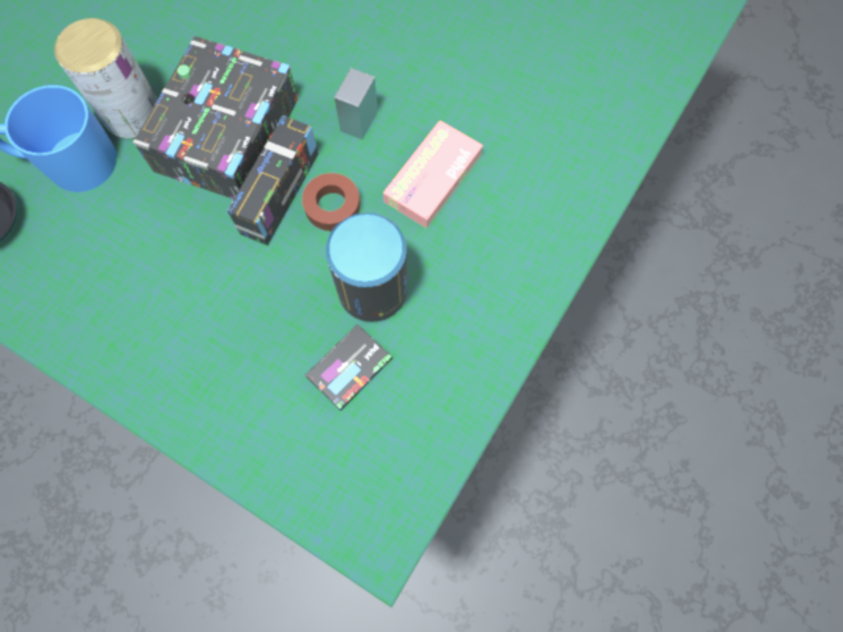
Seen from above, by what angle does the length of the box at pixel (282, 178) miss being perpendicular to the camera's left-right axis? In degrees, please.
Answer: 23°
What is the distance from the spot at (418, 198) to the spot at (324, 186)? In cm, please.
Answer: 10.3 centimeters
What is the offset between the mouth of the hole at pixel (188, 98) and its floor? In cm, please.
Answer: 1.5 centimeters
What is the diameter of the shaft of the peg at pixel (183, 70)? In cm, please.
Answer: 1.2 centimeters
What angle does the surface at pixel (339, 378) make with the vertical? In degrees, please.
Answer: 90°
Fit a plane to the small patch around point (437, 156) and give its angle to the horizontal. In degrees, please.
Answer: 0°
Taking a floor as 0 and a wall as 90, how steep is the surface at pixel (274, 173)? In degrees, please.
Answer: 1°
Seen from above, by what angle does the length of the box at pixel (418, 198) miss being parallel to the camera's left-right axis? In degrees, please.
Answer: 56°
